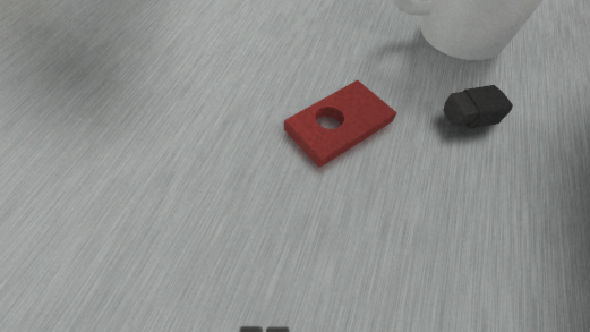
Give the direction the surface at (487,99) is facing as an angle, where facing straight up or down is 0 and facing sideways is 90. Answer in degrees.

0

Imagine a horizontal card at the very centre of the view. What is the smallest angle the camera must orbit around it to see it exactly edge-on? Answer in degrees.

56

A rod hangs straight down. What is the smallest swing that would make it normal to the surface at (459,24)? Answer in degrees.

88

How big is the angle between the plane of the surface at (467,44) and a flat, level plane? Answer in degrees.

86

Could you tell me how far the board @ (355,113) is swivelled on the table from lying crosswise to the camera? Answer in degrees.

38

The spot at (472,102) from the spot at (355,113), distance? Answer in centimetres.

8.1

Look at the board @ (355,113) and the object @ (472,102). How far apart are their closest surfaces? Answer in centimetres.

3.9

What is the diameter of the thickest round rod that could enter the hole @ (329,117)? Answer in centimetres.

2.0

